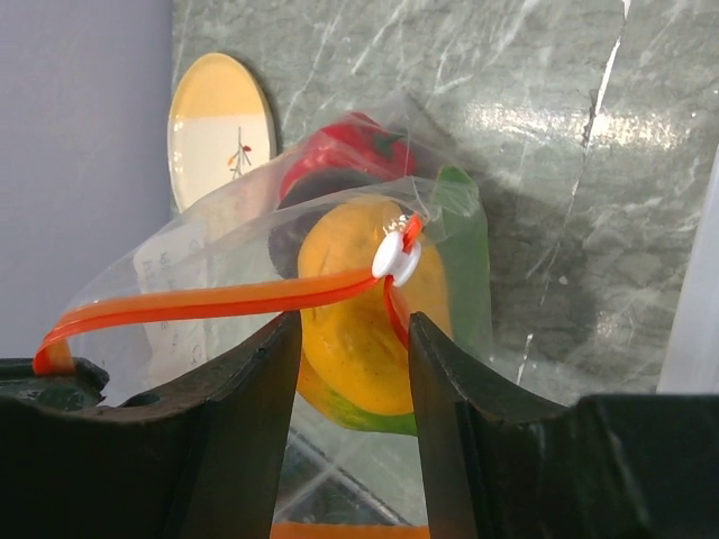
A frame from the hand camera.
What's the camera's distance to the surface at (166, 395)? about 78 millimetres
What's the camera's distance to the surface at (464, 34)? about 291 millimetres
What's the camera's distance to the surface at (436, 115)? about 314 millimetres
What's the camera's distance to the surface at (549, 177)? about 269 millimetres
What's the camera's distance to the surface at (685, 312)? about 146 millimetres
